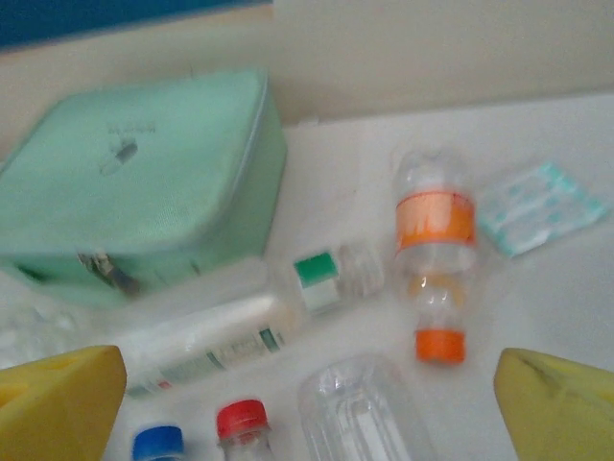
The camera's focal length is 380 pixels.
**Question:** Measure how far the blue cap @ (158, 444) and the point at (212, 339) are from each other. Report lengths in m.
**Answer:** 0.068 m

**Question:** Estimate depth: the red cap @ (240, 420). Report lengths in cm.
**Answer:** 22.1 cm

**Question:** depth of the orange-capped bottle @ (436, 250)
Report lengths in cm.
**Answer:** 25.5 cm

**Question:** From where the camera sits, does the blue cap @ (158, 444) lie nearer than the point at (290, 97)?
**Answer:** yes

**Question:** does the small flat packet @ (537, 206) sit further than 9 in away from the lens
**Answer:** yes

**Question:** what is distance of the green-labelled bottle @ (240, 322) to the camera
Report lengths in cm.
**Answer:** 25.3 cm

